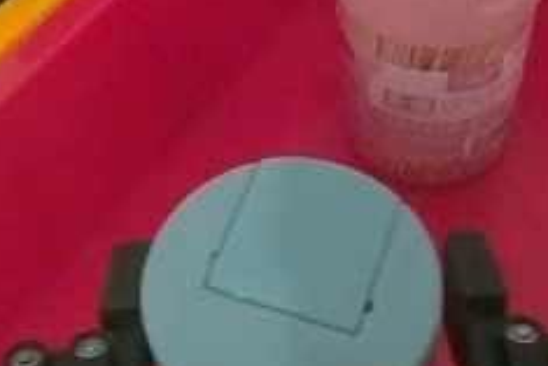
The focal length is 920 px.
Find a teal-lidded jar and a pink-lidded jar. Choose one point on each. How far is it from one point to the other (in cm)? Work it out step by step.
Teal-lidded jar: pixel (280, 294), depth ≈ 15.0 cm
Pink-lidded jar: pixel (439, 3), depth ≈ 19.8 cm
Difference across the image ≈ 6.2 cm
Depth difference = 19.8 - 15.0 = 4.8 cm
Distance = sqrt(difference across the image^2 + depth difference^2) = sqrt(6.2^2 + 4.8^2) = 7.8 cm
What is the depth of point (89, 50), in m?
0.220
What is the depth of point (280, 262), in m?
0.153
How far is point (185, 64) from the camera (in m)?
0.256
